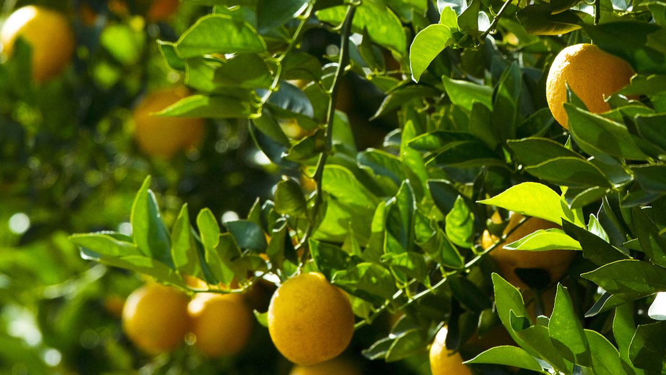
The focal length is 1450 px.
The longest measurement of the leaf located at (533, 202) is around 7.7 cm.
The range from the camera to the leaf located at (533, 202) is 115.3 cm.
